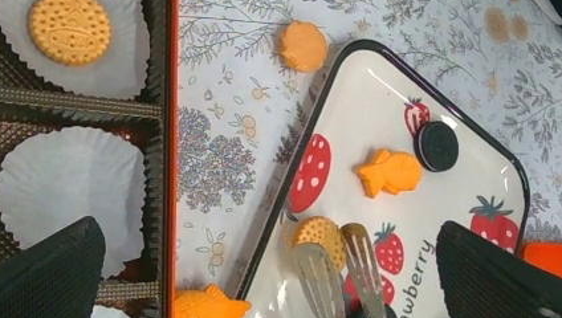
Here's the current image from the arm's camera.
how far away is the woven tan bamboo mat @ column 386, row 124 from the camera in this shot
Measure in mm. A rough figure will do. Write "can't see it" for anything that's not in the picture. can't see it
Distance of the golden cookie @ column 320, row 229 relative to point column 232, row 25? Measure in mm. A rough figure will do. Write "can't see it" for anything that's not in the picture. 167 mm or so.
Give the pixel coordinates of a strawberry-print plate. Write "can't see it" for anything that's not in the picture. column 350, row 100
